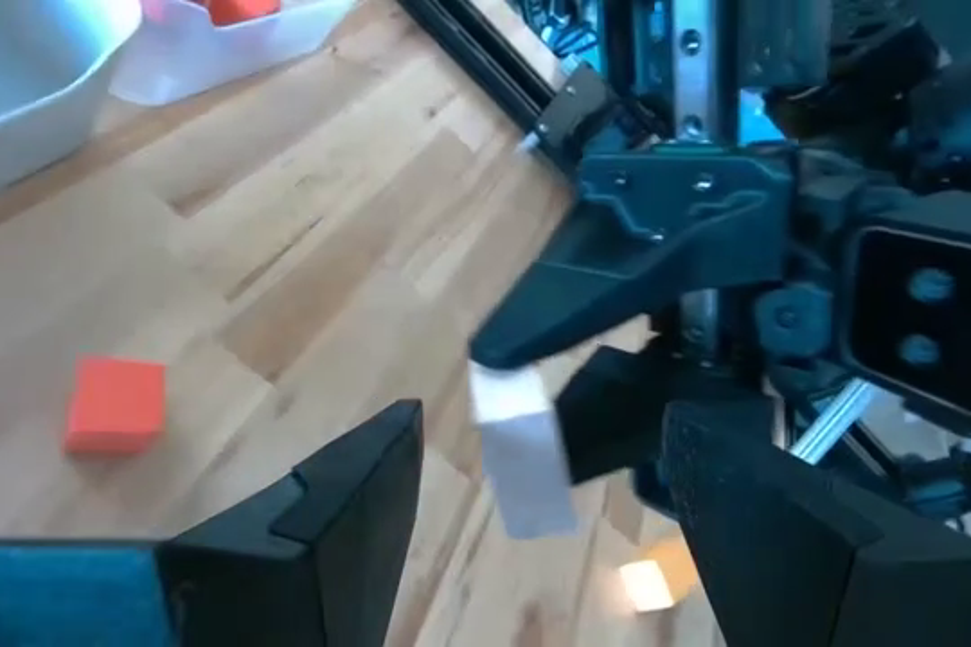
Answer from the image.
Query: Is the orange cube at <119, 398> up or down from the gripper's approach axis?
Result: Down.
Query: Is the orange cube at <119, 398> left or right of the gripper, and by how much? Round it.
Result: Left by 16 centimetres.
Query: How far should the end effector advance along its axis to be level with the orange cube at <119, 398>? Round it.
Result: 11 centimetres.
